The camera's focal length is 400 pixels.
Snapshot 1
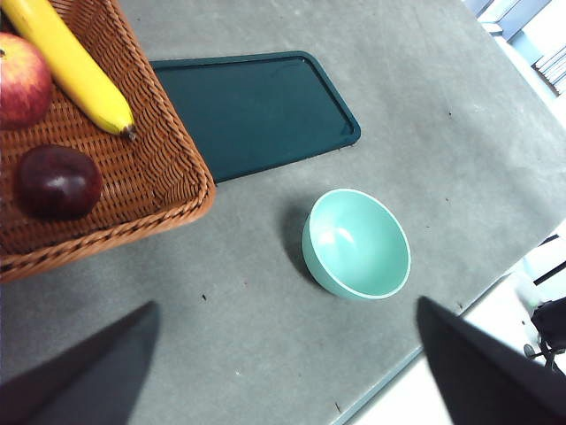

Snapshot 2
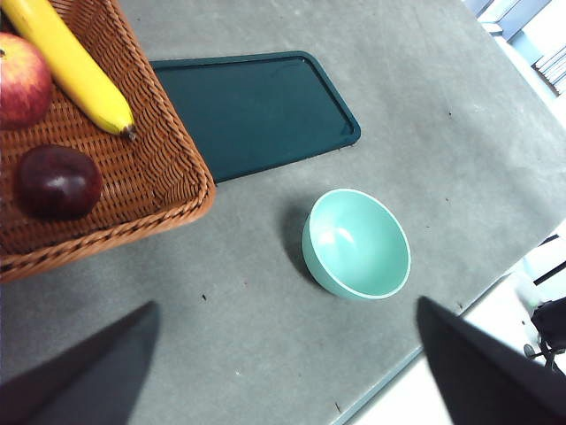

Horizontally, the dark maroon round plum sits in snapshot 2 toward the left.
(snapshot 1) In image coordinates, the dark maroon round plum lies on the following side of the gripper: left.
